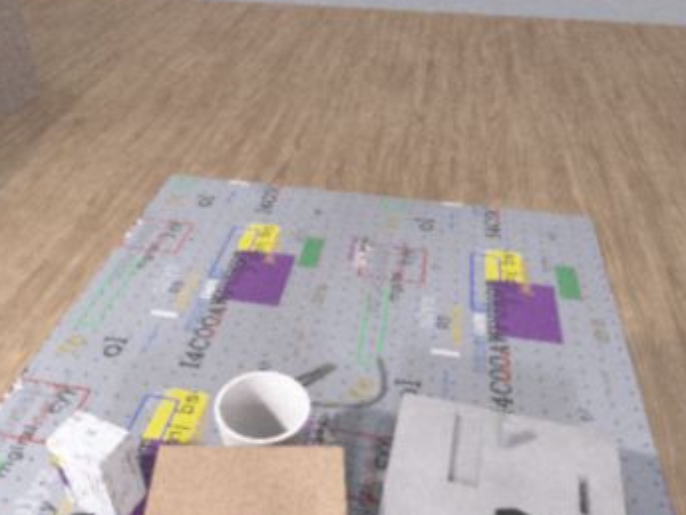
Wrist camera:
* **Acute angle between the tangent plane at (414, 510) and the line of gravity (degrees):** 90 degrees
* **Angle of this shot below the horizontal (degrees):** 35 degrees
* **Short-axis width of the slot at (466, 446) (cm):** 2.1 cm
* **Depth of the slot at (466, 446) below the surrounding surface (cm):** 0.5 cm
